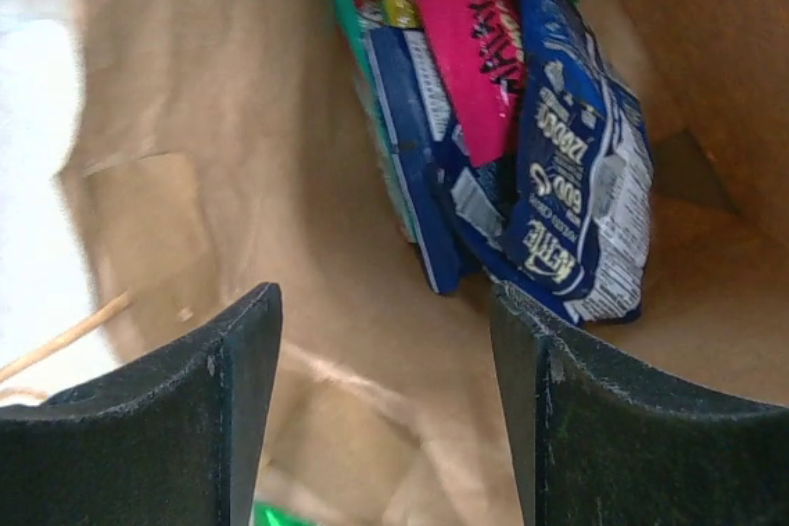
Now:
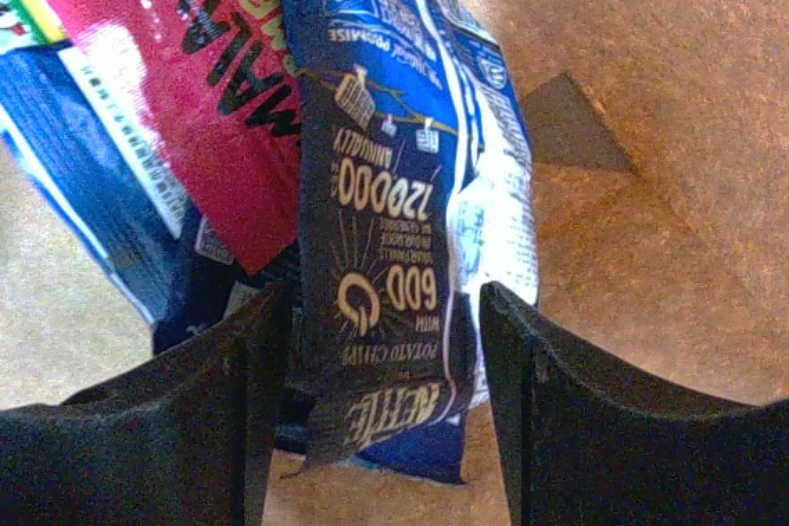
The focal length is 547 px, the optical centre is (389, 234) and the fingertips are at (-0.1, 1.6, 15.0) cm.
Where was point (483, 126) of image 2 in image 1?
[622, 129]
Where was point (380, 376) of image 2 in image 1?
[545, 223]
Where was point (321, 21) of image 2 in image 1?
[540, 36]
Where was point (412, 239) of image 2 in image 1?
[571, 169]
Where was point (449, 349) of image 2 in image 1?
[583, 247]
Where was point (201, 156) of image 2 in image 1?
[465, 93]
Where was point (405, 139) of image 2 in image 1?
[576, 112]
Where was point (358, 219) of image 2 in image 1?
[545, 140]
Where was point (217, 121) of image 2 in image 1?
[478, 76]
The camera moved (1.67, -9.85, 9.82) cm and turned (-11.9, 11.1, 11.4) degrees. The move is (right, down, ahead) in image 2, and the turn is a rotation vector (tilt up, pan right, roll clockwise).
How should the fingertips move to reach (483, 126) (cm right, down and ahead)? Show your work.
Same point in image 1: (622, 129)
Lens distortion: small
With the camera's turn undone = (622, 129) rotated by (11.9, -11.1, -11.4) degrees = (481, -20)
Disparity in y = -20 − 126 = -146 px
Pixels from centre = -20 − 234 = -254 px
Depth = (focal length × move down − pixels from centre × move ahead) / disparity = (547 × (-9.85) − (-254) × 9.82) / (-146) = (-5387.95 − (-2494.28)) / (-146) = -2893.67 / (-146) = 19.8 cm
Right of the camera = (x − centre x) × depth / focal length = (483 − 389) × 19.8 / 547 = 3.4 cm
Down from the camera = (y − centre y) × depth / focal length = (126 − 234) × 19.8 / 547 = -3.9 cm
From the fingertips = (right, down, depth) − fingertips = (3.4, -3.9, 19.8) − (-0.1, 1.6, 15.0) = (3.5, -5.5, 4.8) cm
Would closing now pinch that exact spot? no
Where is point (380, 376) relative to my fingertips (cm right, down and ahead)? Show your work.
Same point in image 1: (545, 223)
Lens distortion: small
With the camera's turn undone = (545, 223) rotated by (11.9, -11.1, -11.4) degrees = (422, 90)
Disparity in y = 90 − 376 = -286 px
Pixels from centre = 90 − 234 = -144 px
Depth = (focal length × move down − pixels from centre × move ahead) / disparity = (547 × (-9.85) − (-144) × 9.82) / (-286) = (-5387.95 − (-1414.08)) / (-286) = -3973.87 / (-286) = 13.9 cm
Right of the camera = (x − centre x) × depth / focal length = (380 − 389) × 13.9 / 547 = -0.2 cm
Down from the camera = (y − centre y) × depth / focal length = (376 − 234) × 13.9 / 547 = 3.6 cm
From the fingertips = (right, down, depth) − fingertips = (-0.2, 3.6, 13.9) − (-0.1, 1.6, 15.0) = (-0.1, 2.0, -1.1) cm
Would closing now pinch that exact spot? yes
